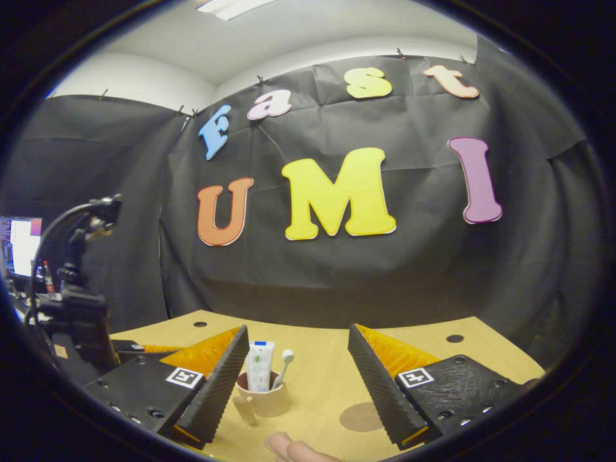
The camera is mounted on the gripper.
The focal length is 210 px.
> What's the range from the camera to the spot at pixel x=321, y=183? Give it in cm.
64.4 cm or so.
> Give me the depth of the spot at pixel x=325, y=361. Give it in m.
Depth: 0.421 m.
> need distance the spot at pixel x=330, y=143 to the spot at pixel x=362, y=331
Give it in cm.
Approximately 67.8 cm.
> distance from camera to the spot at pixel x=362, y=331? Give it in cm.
Around 13.0 cm.
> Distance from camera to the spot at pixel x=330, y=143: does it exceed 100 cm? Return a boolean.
false
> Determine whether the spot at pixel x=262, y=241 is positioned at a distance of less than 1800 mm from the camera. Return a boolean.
true
